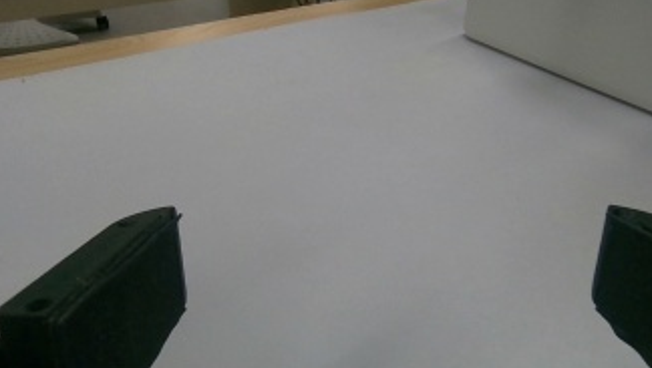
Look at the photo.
The spot at (282, 139) closer than the spot at (268, 79)? (yes/no)
Answer: yes
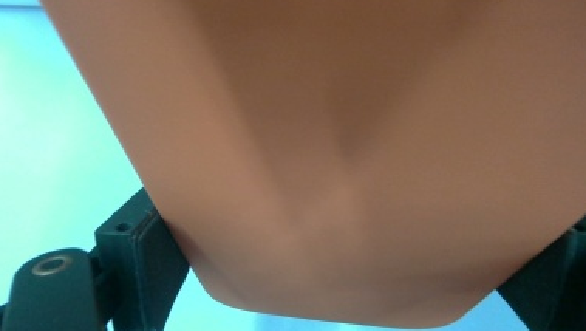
The spot at (419, 265) closer than the spot at (64, 118)? (yes/no)
Answer: yes
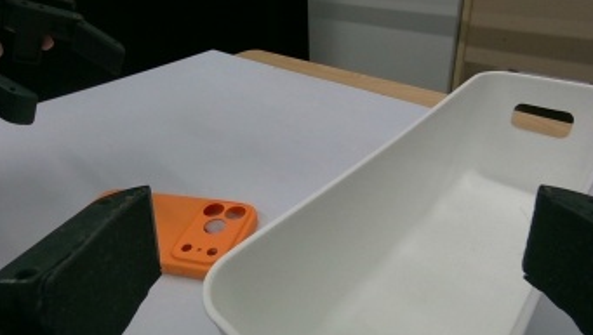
The spot at (348, 245) closer than the spot at (453, 153)? (yes/no)
Answer: yes
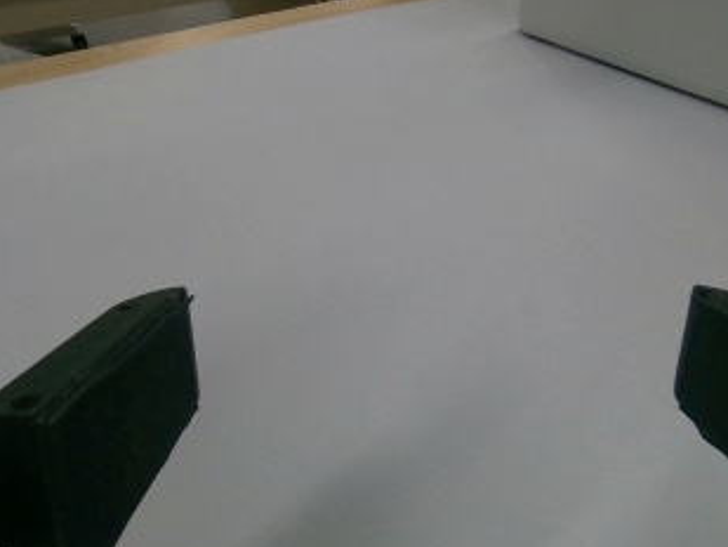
The spot at (93, 475) closer than the spot at (253, 439)? (yes/no)
Answer: yes
